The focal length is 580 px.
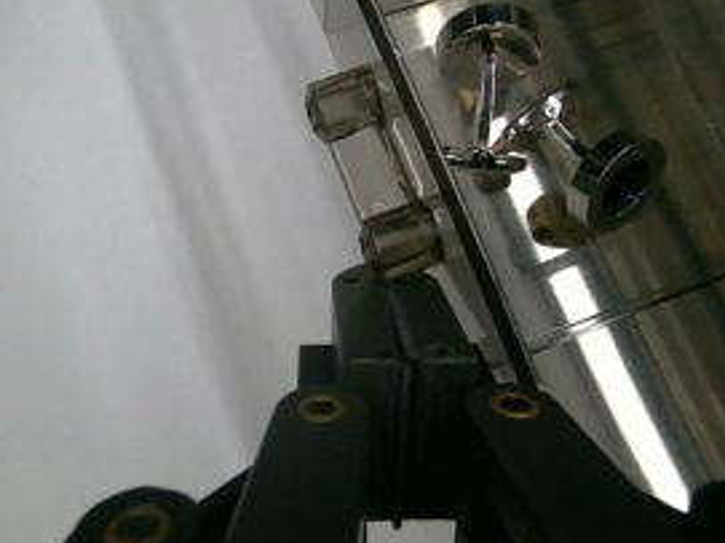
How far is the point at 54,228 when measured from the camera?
0.174m

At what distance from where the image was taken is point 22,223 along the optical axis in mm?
174

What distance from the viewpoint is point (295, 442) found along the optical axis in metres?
0.066

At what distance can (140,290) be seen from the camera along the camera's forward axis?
0.173m

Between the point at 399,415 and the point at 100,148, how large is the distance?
0.146 m

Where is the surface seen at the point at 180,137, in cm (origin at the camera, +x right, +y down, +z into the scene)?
(-5.8, -4.3, 18.3)

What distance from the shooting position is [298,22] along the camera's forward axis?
0.638 feet

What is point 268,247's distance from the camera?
17.9 cm

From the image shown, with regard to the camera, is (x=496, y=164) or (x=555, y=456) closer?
(x=555, y=456)

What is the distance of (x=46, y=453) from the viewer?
0.532ft

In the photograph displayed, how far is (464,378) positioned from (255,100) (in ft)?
0.451

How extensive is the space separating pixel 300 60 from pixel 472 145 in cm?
6.3

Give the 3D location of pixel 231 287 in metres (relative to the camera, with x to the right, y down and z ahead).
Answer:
(-0.040, 0.005, 0.175)

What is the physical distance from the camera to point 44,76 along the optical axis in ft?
0.602

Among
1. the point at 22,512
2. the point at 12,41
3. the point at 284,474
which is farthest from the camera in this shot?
the point at 12,41

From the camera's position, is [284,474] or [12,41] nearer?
[284,474]

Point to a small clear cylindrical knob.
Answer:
(399, 239)

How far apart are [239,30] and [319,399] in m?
0.157
